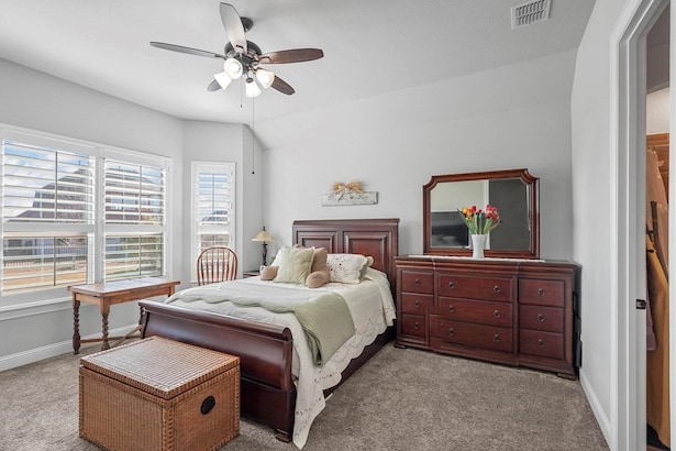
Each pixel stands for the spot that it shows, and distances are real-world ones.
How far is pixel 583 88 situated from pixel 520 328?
205 centimetres

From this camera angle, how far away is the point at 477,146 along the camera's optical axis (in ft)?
12.1

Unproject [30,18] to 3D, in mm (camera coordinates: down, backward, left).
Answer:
(-1478, -2342, 2197)

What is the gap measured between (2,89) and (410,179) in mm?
4077

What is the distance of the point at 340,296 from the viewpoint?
2763 millimetres

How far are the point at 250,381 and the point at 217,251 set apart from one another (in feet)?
9.21

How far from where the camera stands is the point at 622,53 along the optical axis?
68.9 inches

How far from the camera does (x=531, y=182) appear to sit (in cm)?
338

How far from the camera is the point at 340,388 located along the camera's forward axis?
257cm

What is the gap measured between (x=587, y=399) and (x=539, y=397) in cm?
32

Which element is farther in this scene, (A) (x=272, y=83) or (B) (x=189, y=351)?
(A) (x=272, y=83)

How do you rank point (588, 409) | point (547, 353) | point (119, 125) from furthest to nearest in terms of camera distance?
point (119, 125), point (547, 353), point (588, 409)

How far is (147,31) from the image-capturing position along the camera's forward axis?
8.22ft

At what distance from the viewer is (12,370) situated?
9.57 feet

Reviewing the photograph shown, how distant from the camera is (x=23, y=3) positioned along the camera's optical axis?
7.20ft

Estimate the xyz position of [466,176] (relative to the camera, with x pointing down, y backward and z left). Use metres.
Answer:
(-0.54, -3.68, -1.42)

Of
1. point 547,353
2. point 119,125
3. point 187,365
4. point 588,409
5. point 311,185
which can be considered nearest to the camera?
point 187,365

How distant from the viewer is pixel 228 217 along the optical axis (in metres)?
4.72

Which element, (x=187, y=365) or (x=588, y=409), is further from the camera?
(x=588, y=409)

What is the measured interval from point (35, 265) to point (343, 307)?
118 inches

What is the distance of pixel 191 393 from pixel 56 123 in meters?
3.21

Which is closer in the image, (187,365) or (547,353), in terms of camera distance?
(187,365)

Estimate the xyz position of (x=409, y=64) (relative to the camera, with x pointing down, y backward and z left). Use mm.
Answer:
(-1489, -3069, -658)
